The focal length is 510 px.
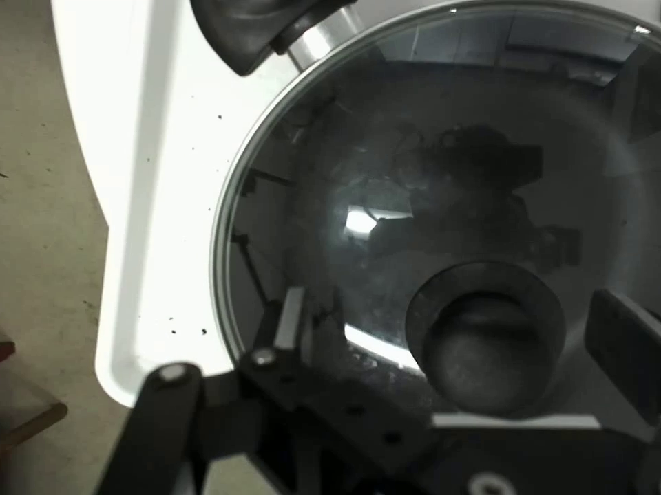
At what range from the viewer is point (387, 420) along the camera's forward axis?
8.8cm

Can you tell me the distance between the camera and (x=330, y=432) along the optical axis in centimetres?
8.8

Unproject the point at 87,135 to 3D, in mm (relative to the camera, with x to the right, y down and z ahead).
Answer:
(-182, -85, 389)

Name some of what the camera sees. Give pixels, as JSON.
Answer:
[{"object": "knob", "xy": [489, 355]}, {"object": "lid", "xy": [516, 171]}]

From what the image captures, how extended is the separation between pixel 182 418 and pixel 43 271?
180.7 cm

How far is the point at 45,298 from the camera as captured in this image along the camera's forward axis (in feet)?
5.57

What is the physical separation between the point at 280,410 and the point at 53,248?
1755mm

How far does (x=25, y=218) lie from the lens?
162.0cm

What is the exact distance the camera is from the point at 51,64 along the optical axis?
56.79 inches

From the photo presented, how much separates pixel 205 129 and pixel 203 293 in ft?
0.42

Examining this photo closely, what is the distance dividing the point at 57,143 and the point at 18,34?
301mm

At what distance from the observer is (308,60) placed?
0.21 metres

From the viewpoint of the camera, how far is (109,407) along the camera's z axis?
1789 mm

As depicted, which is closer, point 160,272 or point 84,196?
point 160,272

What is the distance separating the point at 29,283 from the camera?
1.69m

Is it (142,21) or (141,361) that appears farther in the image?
(141,361)

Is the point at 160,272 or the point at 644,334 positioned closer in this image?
the point at 644,334

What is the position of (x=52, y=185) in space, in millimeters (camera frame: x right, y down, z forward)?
(-835, -188, 1563)
